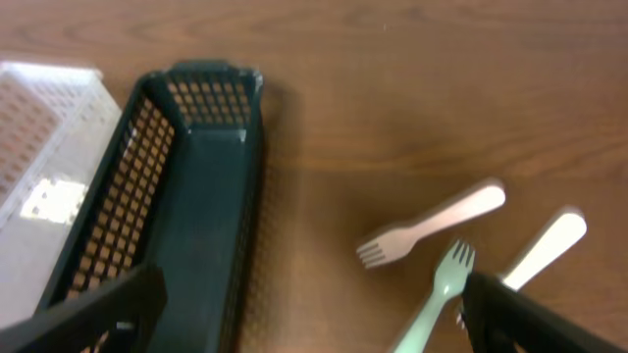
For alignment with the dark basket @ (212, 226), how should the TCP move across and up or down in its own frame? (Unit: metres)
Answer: It's 0.102 meters left and 0.110 meters down in the gripper's frame.
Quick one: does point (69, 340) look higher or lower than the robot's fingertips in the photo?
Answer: In the photo, point (69, 340) appears lower than the robot's fingertips.
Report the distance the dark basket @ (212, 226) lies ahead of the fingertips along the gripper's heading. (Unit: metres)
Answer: The dark basket is 0.200 meters ahead.
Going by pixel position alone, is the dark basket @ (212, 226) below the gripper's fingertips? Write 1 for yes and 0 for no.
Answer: 0.
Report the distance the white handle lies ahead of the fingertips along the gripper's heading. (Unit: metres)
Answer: The white handle is 0.164 meters ahead.
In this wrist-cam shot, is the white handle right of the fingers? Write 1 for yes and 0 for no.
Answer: 1
